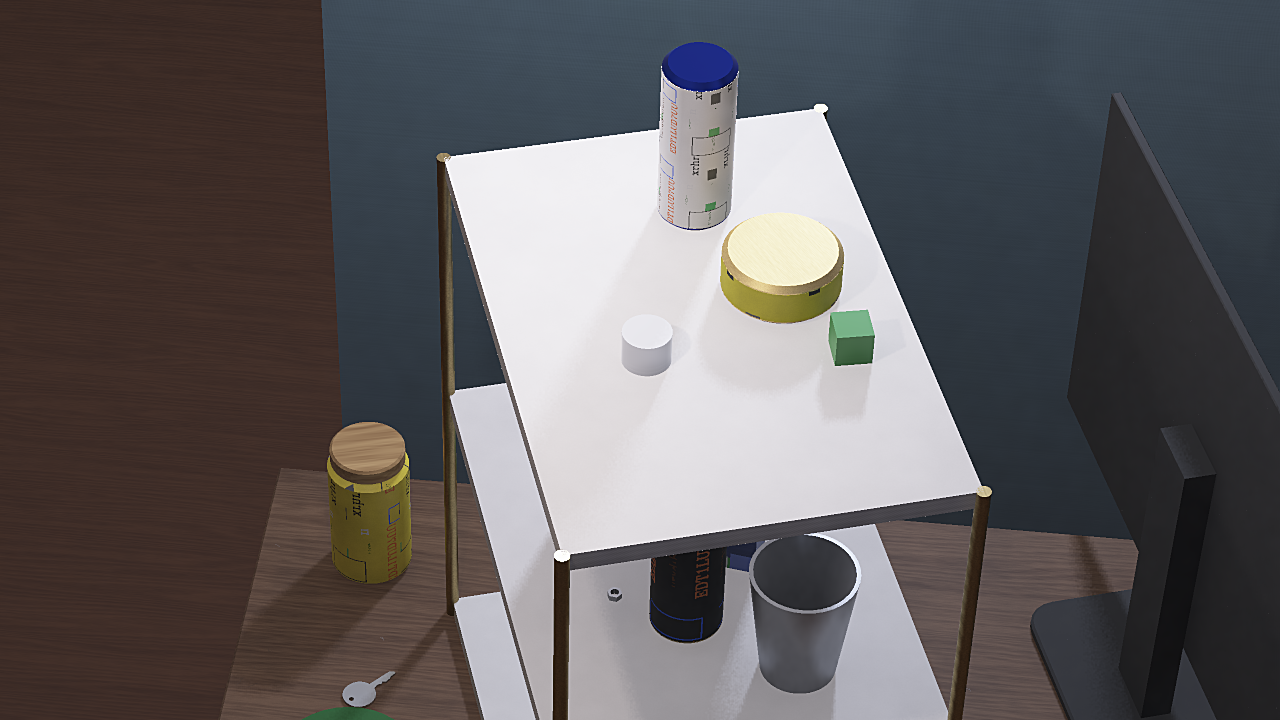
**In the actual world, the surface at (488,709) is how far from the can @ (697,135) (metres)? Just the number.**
0.58

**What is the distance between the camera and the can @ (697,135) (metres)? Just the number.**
2.41

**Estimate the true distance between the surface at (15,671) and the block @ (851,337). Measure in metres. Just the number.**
1.61

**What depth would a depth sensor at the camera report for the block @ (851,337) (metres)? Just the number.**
2.36

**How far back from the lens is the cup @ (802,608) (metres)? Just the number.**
2.49

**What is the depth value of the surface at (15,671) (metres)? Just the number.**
3.71

